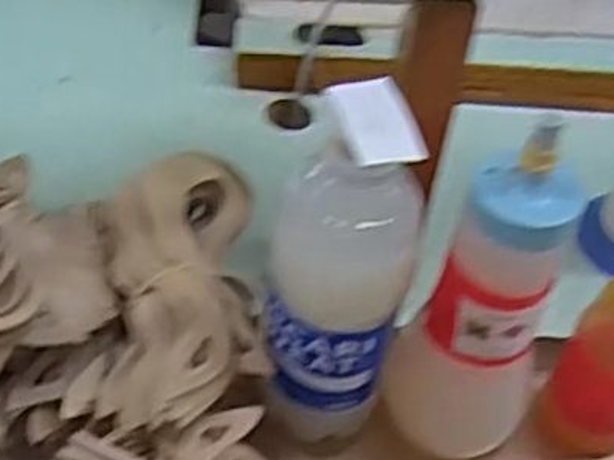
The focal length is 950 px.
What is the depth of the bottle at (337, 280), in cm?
44.3
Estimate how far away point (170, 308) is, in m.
0.434
